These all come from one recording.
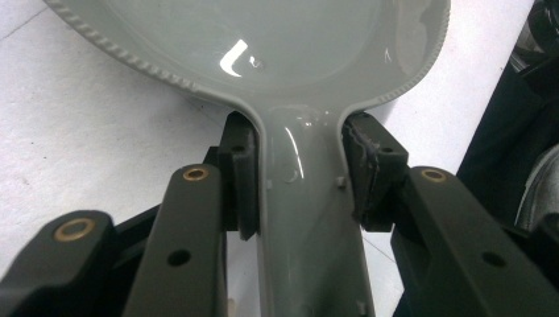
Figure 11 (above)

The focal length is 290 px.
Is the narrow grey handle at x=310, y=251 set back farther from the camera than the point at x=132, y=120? No.
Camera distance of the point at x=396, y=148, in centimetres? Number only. 8.2
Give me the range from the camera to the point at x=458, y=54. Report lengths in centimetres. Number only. 17.8
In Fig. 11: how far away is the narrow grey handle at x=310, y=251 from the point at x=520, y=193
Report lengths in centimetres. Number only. 28.1
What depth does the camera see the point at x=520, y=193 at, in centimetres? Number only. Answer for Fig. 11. 26.4
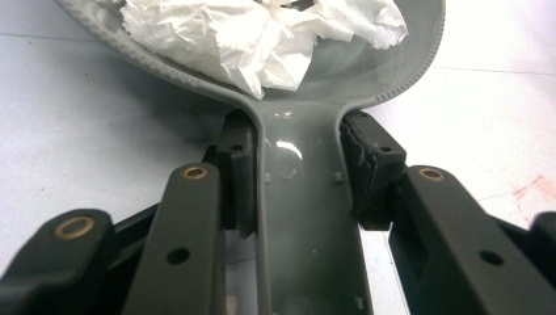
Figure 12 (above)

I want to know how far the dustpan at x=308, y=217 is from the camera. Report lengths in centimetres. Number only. 8.7
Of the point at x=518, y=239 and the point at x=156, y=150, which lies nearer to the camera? point at x=518, y=239
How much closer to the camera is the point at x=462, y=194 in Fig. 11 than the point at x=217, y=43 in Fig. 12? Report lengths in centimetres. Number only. 2.2
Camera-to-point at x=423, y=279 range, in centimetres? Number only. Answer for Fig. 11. 6.7
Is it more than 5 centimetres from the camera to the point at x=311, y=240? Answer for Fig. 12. Yes.
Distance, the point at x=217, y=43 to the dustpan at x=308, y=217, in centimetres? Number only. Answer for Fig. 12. 6.3
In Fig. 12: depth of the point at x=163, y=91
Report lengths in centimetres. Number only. 11.4
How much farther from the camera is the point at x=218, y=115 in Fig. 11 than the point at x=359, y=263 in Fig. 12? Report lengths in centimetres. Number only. 4.6
